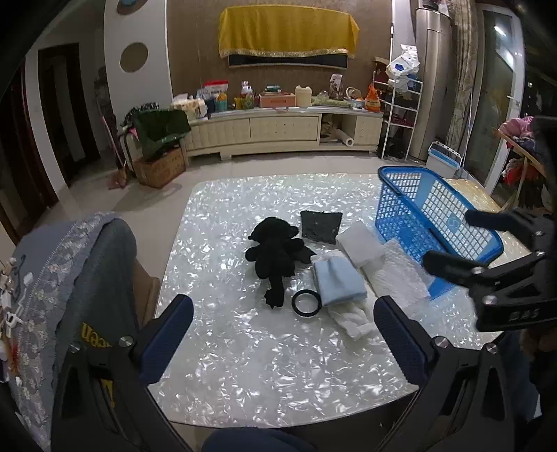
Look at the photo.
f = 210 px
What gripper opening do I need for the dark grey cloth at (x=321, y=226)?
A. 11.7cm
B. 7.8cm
B

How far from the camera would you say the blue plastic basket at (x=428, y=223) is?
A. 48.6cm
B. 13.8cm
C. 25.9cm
C

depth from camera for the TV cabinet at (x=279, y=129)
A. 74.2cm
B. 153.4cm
B

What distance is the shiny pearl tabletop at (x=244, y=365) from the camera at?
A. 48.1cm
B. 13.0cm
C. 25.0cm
C

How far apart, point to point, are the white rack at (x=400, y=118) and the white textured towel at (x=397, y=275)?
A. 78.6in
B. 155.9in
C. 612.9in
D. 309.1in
A

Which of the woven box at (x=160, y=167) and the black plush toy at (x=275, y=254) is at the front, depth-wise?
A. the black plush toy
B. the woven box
A

